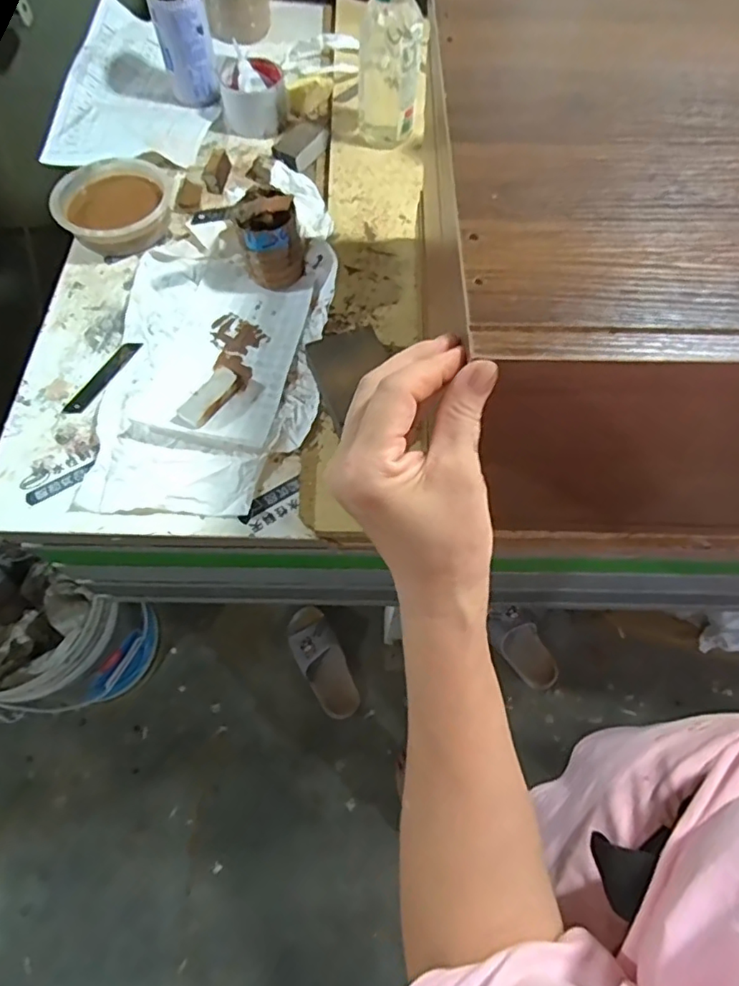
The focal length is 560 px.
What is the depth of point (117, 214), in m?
0.621
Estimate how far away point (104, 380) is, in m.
0.563
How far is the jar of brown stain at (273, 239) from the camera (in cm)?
59.3
